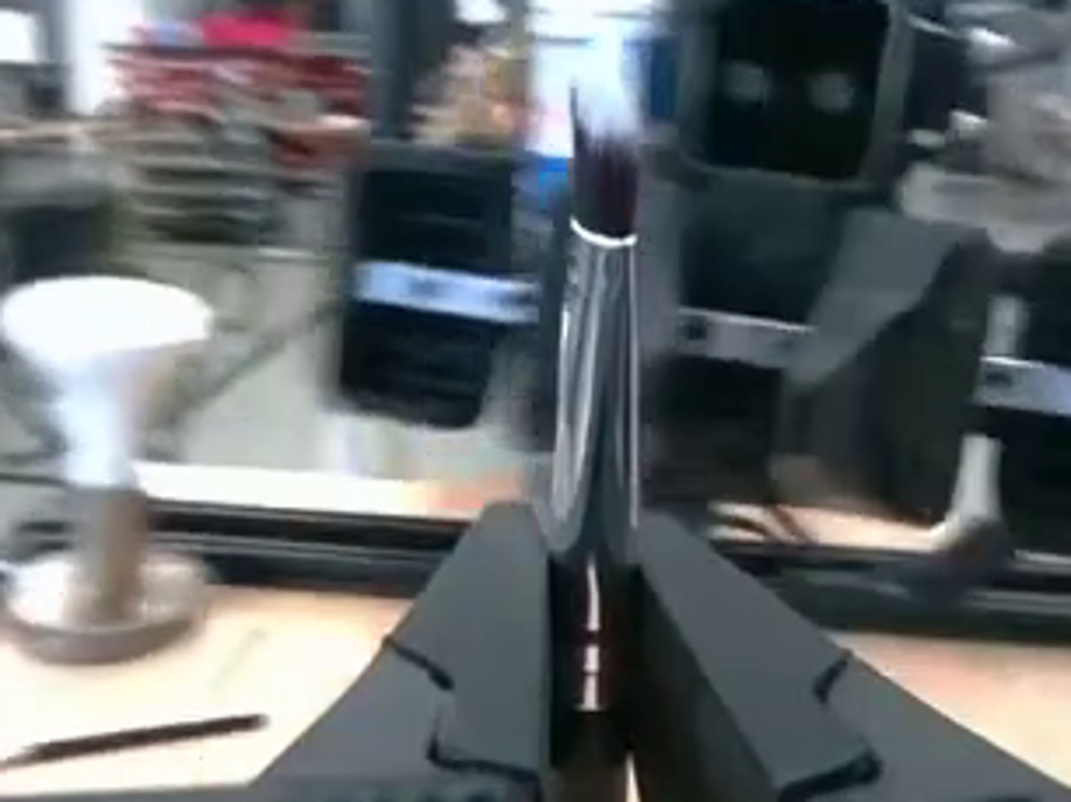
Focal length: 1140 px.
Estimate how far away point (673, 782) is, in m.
0.081
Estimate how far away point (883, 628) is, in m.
0.602
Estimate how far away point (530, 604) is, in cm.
8.3
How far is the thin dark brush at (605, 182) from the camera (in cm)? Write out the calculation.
Real size ≈ 1.1 cm
Endpoints: (605, 117), (605, 236)
Size in pixels = 236 − 117 = 119 px
Distance = focal length × real size ÷ size in pixels = 1140 × 1.1 ÷ 119 = 10.5 cm
